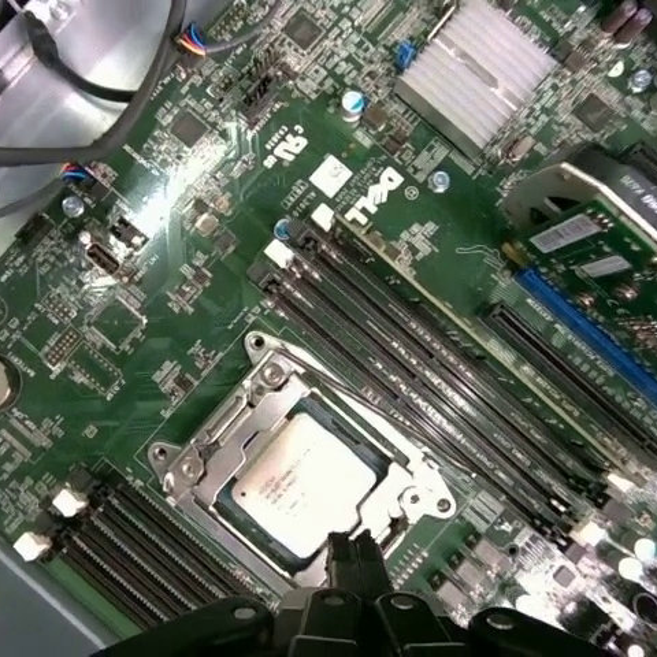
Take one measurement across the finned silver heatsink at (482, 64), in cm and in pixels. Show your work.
Actual size ≈ 4.8 cm
Edges: (433, 123), (516, 26)
Apparent size = √((516 - 433)² + (123 - 26)²) = 128 px
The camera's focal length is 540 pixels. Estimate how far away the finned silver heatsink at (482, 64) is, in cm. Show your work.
Depth = focal length · actual size / apparent size = 540 · 4.8 / 128 = 20.2 cm
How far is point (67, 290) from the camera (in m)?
0.205
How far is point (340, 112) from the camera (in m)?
0.207
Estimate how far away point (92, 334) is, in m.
0.204
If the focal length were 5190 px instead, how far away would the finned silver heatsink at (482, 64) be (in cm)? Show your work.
Depth = focal length · actual size / apparent size = 5190 · 4.8 / 128 = 194.6 cm
